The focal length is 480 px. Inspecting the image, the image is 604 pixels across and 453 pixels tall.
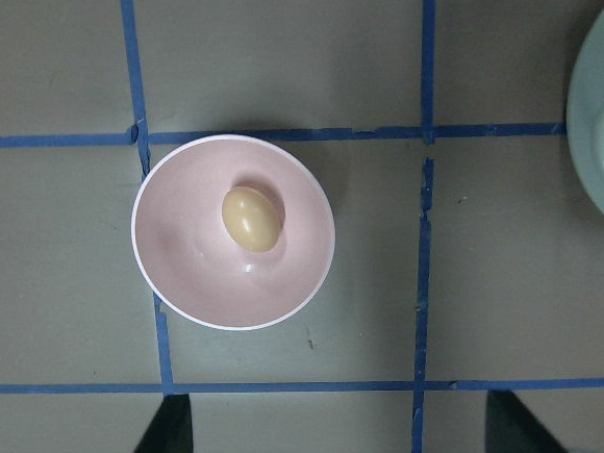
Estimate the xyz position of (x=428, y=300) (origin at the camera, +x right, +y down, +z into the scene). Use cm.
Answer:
(11.5, 6.7, 43.9)

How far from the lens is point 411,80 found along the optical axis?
15.50 inches

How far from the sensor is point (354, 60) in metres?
0.39

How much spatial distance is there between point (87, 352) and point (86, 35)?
281mm

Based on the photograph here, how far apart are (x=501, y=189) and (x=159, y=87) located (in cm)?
29.8

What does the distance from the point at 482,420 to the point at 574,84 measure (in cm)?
31.3

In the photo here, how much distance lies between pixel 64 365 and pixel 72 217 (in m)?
0.15

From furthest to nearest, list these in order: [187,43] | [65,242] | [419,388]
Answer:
[419,388]
[65,242]
[187,43]

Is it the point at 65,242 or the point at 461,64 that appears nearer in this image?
the point at 461,64

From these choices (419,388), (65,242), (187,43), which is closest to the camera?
(187,43)

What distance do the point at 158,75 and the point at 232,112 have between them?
0.217ft

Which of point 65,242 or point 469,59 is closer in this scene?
point 469,59

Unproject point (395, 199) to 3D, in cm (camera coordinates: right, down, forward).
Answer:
(8.0, -2.3, 41.7)

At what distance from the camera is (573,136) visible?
377mm

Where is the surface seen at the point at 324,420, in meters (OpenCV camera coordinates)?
(0.022, 0.189, 0.469)

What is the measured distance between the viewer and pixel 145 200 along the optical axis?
35.6 centimetres

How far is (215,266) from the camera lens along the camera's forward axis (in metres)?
0.41

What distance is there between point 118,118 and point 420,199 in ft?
0.86

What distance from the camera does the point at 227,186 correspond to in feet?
1.33

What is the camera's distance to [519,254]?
428 millimetres

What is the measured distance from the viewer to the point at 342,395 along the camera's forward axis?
462 millimetres

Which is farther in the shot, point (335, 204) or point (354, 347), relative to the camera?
point (354, 347)

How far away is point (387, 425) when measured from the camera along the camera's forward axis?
469 millimetres
